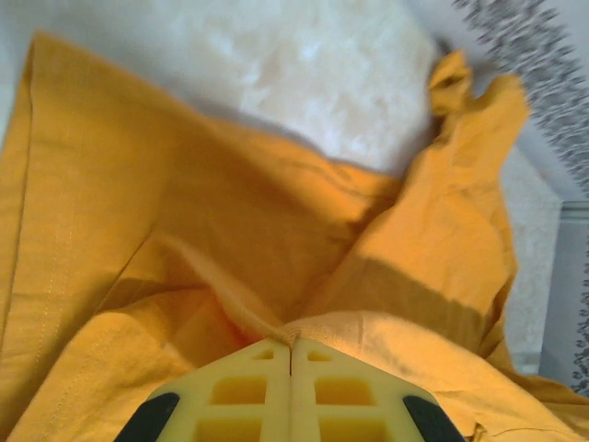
So how far away from us is the wall located at [525, 38] in this picture (centimeters)? Leave out the unit.
Answer: 38.1
Does the spot at pixel [437, 179] fall at a range of less than 20 centimetres from the camera? Write 1 for yes and 0 for no.
Answer: 0
Say the depth of the spot at pixel [190, 266]. Answer in centimeters. Leave out the unit.
Answer: 21.6
Any idea how far the spot at pixel [437, 179] is from the wall located at [525, 38] (centimeters)? Leave out the unit.
Answer: 17.9
The spot at pixel [199, 18]: less than 13 centimetres from camera? Write 1 for yes and 0 for no.
Answer: 0
Of the spot at pixel [581, 281] and the spot at pixel [417, 152], which is a longer way from the camera?
Answer: spot at pixel [581, 281]
